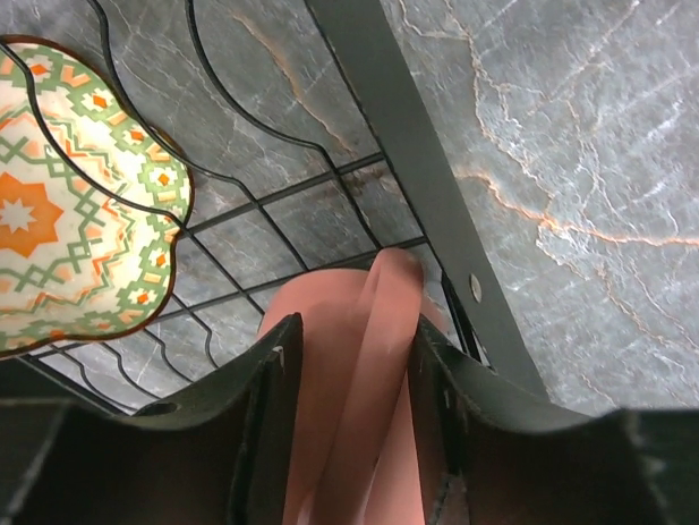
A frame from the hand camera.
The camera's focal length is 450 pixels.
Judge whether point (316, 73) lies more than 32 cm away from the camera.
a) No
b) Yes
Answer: a)
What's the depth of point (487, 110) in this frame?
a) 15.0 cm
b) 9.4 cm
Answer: a)
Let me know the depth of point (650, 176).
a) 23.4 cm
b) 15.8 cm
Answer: b)
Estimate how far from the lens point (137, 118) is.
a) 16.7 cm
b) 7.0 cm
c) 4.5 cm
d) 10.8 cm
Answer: a)
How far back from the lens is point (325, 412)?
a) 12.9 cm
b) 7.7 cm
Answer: a)
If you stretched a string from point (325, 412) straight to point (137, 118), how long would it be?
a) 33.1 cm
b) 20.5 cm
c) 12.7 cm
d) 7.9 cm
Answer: c)
